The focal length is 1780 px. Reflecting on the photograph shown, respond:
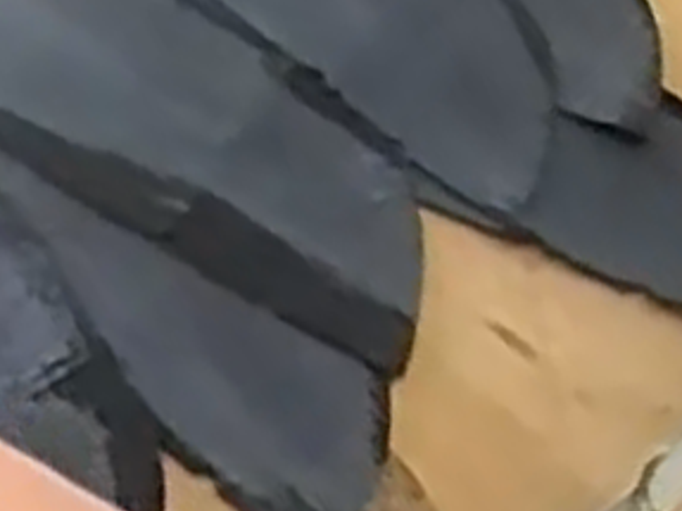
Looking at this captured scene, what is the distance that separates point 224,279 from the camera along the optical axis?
12.28 inches

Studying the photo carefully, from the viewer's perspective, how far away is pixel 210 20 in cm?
34.7

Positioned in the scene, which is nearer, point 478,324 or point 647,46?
point 478,324

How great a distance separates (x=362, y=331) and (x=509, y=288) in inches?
1.12

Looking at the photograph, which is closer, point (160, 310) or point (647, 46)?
point (160, 310)

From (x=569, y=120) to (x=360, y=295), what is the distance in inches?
2.27

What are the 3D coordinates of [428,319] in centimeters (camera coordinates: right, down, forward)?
(1.5, 1.1, 30.8)

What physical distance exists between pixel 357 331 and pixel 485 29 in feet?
0.244

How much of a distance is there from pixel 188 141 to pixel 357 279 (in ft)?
0.140

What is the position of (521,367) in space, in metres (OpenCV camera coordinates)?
(0.031, 0.019, 0.306)

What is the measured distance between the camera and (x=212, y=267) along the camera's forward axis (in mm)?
313

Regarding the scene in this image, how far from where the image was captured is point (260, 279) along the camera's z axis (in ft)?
1.021

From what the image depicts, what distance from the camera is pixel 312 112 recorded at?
334 millimetres

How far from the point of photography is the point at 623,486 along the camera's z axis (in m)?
0.296

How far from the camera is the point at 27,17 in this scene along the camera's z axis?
0.343 meters

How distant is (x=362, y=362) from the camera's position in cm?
30.2

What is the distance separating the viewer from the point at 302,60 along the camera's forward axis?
0.339m

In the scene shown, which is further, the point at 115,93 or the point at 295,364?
the point at 115,93

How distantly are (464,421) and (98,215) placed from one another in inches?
2.98

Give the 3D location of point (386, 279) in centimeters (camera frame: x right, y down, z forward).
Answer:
(0.8, 0.4, 31.3)
